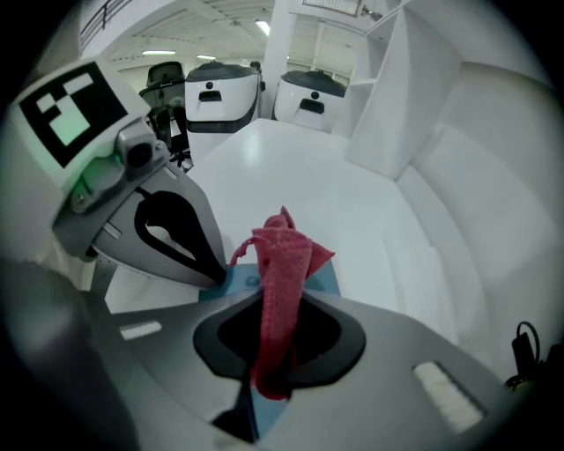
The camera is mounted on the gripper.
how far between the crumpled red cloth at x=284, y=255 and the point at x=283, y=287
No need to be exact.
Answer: approx. 2 cm
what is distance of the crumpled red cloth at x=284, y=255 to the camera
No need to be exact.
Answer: approx. 9 cm
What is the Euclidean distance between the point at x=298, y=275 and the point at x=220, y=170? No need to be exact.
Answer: approx. 24 cm
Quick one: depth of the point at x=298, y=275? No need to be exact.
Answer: approx. 8 cm
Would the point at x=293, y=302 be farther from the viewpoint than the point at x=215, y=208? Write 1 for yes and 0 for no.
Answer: 0
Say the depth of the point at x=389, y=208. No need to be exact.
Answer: approx. 27 cm
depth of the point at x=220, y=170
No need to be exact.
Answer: approx. 23 cm
